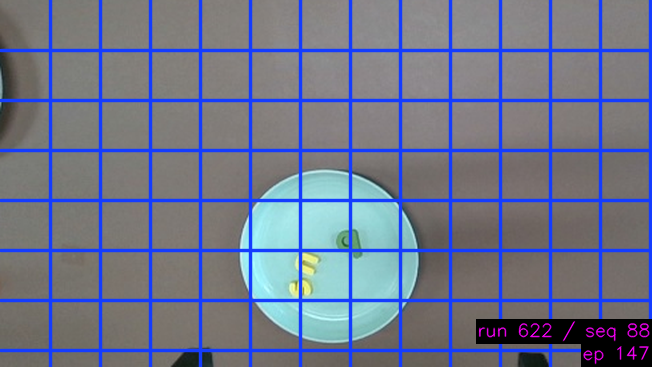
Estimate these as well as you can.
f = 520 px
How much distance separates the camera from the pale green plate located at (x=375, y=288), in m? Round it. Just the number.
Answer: 0.59
